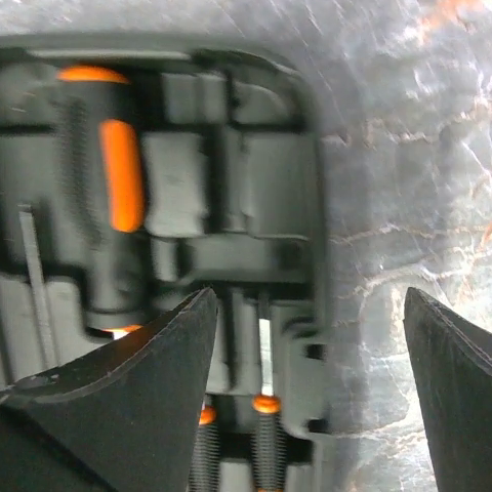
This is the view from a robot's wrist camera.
Input: from the fingertips, is the orange-handled screwdriver @ column 103, row 174 under 3.7 centimetres away
Yes or no?
Output: No
